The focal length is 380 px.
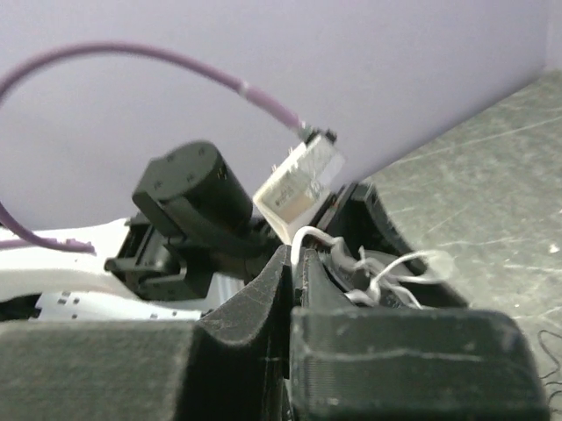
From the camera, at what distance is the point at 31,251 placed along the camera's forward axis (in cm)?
38.0

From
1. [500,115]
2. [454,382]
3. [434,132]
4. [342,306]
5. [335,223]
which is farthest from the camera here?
[434,132]

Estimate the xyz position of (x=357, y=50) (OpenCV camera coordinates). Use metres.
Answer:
(0.128, -0.267, 0.622)

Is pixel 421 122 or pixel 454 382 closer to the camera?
pixel 454 382

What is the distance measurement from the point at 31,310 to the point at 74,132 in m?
0.282

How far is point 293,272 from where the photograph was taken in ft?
0.367

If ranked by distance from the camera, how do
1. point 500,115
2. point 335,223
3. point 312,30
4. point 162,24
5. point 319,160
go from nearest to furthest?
1. point 319,160
2. point 335,223
3. point 162,24
4. point 312,30
5. point 500,115

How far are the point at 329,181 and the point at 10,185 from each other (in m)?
0.622

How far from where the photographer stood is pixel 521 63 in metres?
0.706

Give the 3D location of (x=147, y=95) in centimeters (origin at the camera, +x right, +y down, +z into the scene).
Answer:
(-20.2, -17.6, 59.7)

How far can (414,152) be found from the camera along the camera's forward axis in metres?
0.748

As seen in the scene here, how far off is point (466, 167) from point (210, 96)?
461 mm

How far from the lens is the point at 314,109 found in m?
0.672

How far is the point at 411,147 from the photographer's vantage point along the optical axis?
0.772 m

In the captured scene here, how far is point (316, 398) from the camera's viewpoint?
29mm

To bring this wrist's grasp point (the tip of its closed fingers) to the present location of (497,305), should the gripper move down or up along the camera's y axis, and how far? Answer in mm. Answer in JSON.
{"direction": "down", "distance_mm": 112}

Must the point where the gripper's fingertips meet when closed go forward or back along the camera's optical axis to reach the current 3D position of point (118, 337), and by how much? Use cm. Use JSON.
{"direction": "back", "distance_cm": 11.5}

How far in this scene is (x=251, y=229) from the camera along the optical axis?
0.302 meters

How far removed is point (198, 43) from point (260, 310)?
56.3cm

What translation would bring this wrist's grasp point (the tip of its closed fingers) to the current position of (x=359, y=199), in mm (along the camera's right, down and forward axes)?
(48, -26, 115)

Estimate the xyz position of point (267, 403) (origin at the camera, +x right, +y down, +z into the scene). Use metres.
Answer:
(-0.002, 0.032, 0.063)

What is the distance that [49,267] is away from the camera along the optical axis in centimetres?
36.4

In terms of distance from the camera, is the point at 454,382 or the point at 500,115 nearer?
the point at 454,382

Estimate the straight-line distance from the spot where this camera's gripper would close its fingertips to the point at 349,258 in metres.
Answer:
0.097

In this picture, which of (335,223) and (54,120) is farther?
(54,120)

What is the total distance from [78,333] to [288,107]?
25.72 inches

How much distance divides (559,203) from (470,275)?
0.175 meters
